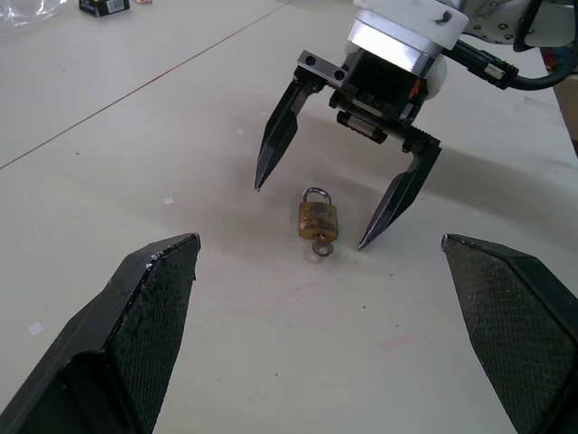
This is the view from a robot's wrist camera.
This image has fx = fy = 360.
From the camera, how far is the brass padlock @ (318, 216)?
Maybe 21.6 centimeters.
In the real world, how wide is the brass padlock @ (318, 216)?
My estimate is 2.2 centimeters.
